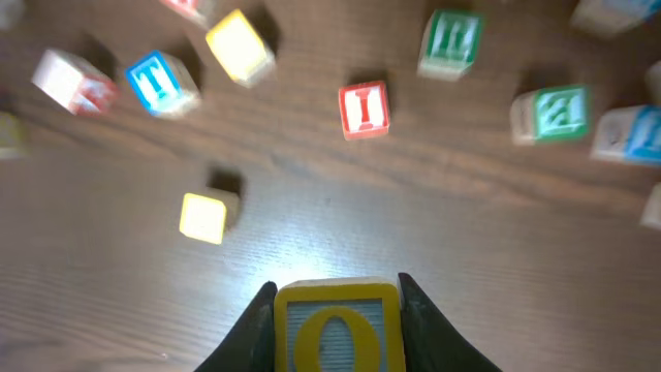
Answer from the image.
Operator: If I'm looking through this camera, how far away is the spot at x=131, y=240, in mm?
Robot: 280
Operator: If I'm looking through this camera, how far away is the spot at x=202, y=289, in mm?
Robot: 279
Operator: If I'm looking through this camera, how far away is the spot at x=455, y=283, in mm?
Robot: 255
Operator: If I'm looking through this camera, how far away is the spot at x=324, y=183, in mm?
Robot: 256
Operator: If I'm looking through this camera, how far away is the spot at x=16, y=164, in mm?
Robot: 282
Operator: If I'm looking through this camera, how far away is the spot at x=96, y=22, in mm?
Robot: 258
